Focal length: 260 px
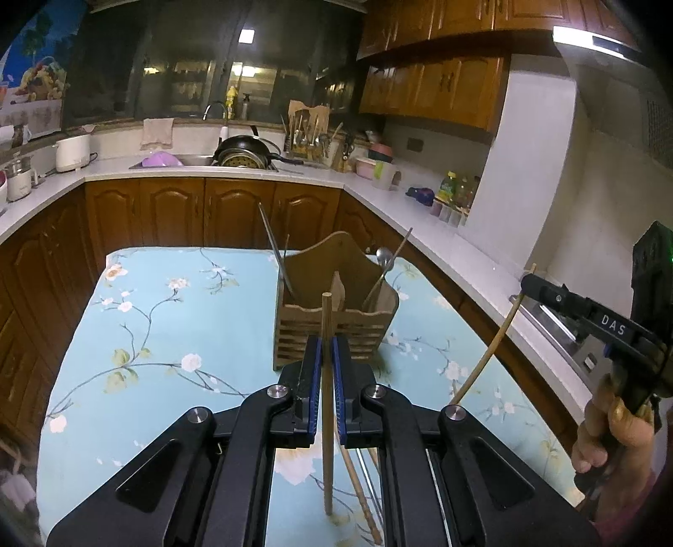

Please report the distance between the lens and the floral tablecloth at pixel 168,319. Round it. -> 36 centimeters.
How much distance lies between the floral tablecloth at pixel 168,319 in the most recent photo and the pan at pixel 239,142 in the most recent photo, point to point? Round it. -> 111 centimeters.
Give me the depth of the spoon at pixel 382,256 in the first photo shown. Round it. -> 35 centimeters.
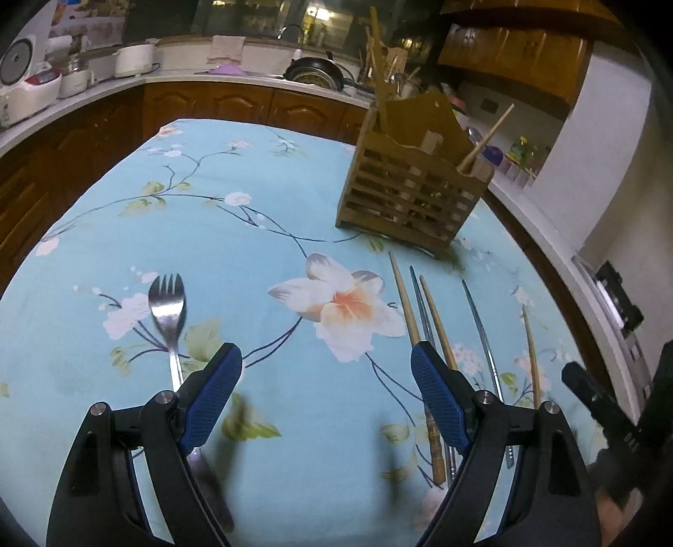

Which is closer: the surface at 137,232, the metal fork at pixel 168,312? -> The metal fork at pixel 168,312.
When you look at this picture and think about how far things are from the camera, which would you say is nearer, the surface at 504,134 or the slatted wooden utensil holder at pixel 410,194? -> The slatted wooden utensil holder at pixel 410,194.
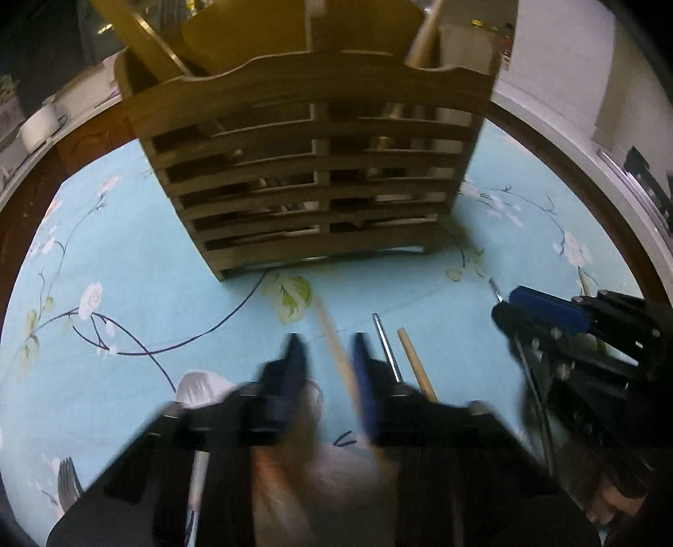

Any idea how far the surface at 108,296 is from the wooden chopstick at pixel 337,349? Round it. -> 17 centimeters.
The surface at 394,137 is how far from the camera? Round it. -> 9 centimeters.
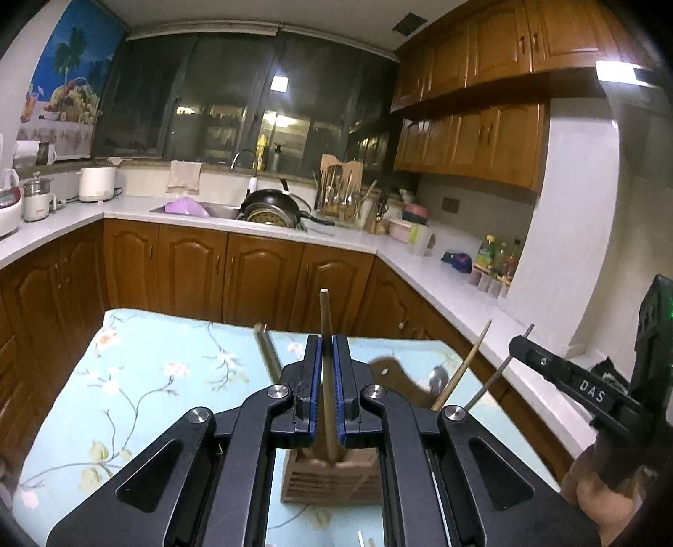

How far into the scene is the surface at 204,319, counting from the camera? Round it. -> 123 centimeters.
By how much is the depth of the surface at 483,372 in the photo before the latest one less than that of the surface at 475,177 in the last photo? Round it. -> 82 centimeters.
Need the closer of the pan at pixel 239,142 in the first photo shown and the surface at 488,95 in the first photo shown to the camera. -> The surface at 488,95 in the first photo shown.
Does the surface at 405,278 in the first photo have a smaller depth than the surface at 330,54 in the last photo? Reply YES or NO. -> YES.
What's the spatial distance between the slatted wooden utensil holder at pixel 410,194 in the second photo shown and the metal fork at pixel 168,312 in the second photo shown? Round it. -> 25 centimeters.
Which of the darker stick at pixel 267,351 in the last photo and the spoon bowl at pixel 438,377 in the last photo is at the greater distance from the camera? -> The spoon bowl.
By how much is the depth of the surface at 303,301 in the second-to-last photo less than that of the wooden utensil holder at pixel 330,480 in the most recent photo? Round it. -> 4 centimeters.
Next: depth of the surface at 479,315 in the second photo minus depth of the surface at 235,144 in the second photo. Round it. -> -13 centimeters.
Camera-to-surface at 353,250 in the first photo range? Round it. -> 33 centimeters.
